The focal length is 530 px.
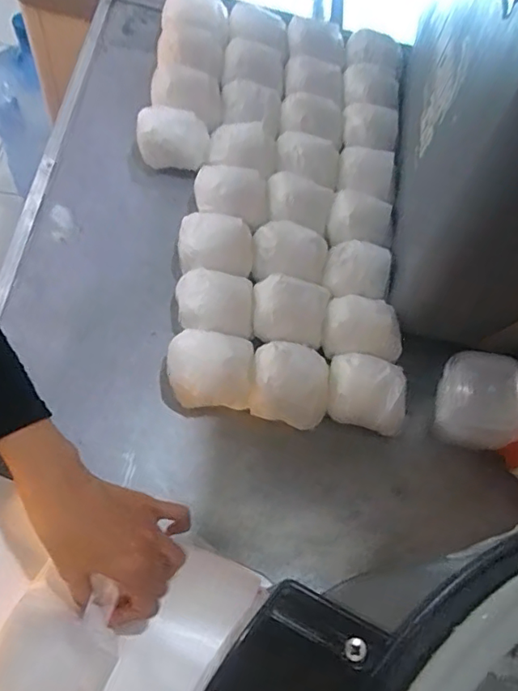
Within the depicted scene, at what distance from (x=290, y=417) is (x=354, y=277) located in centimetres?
17.6

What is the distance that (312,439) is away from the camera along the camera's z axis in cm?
53.8

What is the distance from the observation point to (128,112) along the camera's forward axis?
704 mm

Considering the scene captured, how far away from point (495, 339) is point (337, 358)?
0.173m

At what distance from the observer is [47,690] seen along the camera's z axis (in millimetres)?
359

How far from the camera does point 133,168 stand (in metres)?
0.673

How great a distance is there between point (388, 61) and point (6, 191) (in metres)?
1.321

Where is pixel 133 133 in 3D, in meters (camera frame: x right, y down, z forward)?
(-0.150, -0.254, 0.679)

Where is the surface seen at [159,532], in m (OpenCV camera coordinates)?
(-0.079, 0.149, 0.415)

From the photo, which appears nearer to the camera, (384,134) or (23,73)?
(384,134)

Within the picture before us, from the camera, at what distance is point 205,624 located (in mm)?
430

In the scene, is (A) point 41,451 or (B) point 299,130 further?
(B) point 299,130

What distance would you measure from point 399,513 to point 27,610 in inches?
13.32

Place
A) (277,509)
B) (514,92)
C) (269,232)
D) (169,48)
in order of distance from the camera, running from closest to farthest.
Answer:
(514,92) → (277,509) → (269,232) → (169,48)

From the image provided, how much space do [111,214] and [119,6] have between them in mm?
394

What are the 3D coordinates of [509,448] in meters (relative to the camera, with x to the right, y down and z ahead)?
(0.257, 0.106, 0.525)

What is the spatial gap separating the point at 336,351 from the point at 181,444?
188 millimetres

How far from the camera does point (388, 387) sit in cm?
53.1

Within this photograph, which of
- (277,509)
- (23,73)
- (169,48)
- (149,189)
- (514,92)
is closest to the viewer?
(514,92)

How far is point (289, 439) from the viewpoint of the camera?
0.539 meters

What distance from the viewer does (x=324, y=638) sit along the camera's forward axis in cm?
17.4

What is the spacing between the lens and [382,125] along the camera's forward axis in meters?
0.730

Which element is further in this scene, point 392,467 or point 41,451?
point 392,467
